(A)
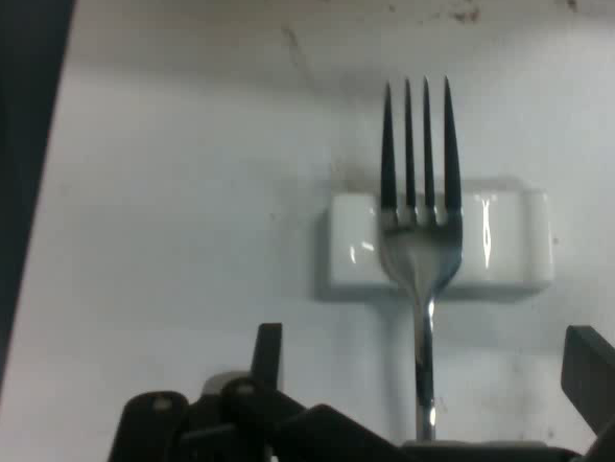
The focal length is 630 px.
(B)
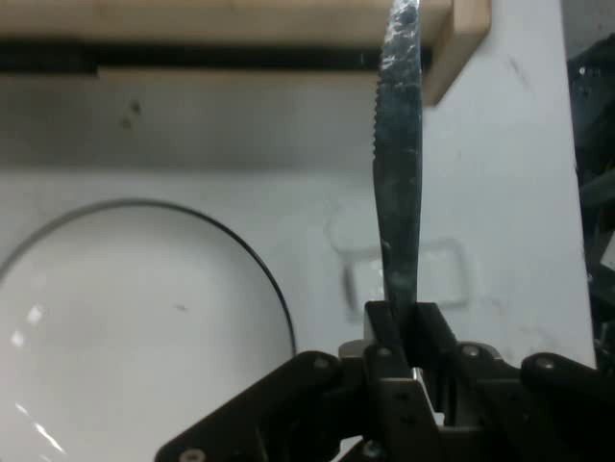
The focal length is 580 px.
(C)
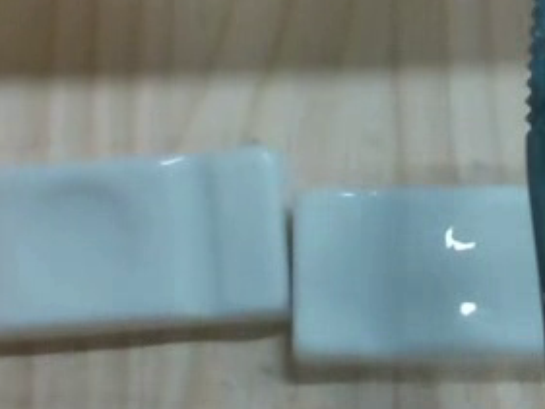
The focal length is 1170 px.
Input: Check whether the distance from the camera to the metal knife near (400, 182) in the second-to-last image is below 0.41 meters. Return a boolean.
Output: True
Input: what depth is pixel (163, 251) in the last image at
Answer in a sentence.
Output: That's 0.310 meters.
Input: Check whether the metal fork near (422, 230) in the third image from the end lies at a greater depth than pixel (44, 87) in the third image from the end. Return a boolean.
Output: False
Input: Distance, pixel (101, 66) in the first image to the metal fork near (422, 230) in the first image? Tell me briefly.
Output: Close to 0.139 meters.
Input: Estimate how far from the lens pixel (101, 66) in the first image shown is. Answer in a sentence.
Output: It's roughly 0.246 meters from the lens.
